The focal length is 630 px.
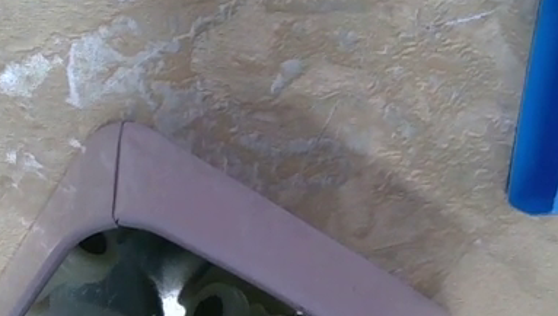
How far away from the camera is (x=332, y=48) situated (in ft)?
0.456

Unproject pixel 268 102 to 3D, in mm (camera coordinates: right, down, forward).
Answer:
(-2, -12, 140)

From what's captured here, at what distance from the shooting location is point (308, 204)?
0.150 m

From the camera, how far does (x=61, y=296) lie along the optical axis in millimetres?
141

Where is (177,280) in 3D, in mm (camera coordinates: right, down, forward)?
(-24, 29, 146)

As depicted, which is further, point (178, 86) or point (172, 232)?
point (178, 86)

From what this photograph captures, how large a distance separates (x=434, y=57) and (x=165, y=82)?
6.0cm

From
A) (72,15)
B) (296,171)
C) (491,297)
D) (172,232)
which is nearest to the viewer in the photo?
(172,232)

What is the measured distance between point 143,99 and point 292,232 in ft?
0.139

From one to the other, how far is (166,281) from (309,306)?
0.183ft

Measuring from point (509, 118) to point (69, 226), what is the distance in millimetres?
107

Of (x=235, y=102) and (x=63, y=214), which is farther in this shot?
(x=235, y=102)

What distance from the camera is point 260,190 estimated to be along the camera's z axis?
0.146 metres

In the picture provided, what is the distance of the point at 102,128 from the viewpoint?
133 millimetres

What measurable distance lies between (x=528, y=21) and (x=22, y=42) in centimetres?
10.9

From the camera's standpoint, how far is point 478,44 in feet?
0.477

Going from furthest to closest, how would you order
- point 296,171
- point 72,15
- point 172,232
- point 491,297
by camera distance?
point 491,297 → point 296,171 → point 72,15 → point 172,232

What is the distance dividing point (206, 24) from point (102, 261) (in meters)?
0.053

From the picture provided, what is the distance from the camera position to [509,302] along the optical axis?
17.2 centimetres

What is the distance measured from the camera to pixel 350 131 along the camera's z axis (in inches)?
5.75

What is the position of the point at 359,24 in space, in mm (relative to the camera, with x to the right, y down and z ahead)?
(17, -28, 139)

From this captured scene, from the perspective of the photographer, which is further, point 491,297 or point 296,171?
point 491,297

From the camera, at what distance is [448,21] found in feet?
0.467
